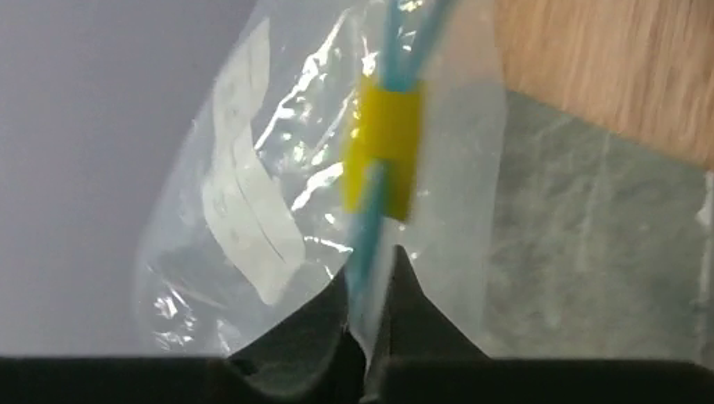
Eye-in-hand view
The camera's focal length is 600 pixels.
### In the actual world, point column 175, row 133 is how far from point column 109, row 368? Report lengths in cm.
62.9 centimetres

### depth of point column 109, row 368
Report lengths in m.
0.035 metres

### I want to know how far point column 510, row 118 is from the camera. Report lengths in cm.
20.1 centimetres

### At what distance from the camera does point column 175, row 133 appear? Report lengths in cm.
63.4 centimetres

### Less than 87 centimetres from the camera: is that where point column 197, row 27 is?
yep

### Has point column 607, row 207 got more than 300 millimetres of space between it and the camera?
nope

